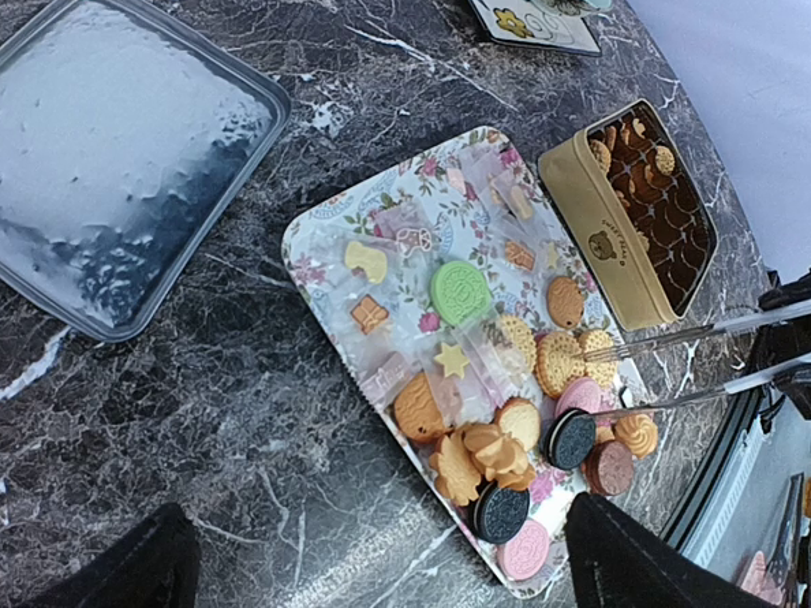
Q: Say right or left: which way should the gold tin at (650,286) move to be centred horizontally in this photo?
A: left
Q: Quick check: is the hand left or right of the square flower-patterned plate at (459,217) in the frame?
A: left
